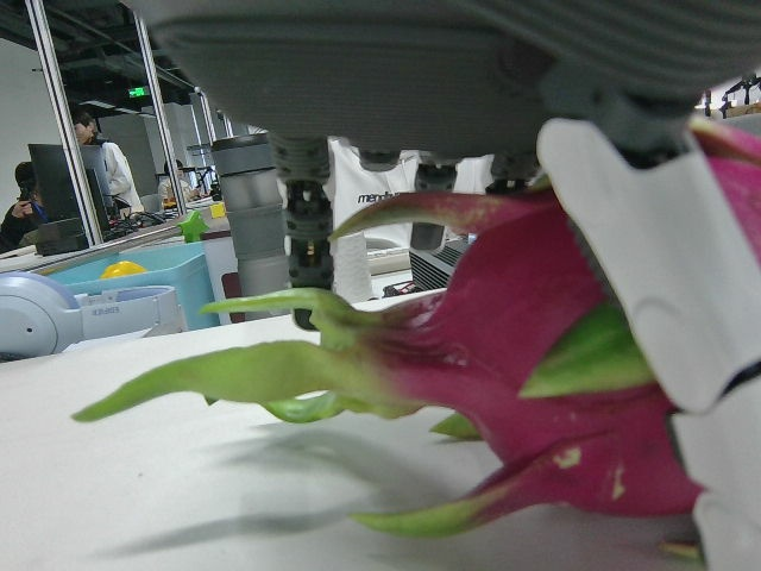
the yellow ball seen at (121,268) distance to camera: 728 mm
